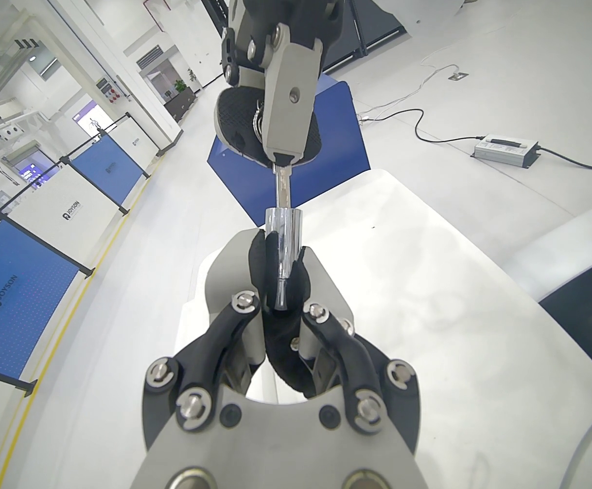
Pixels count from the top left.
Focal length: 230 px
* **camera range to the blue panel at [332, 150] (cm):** 66
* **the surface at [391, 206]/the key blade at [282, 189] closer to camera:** key blade at [282, 189]
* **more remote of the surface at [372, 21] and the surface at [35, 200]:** surface at [372, 21]
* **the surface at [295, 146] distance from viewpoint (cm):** 12
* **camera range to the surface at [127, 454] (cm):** 101
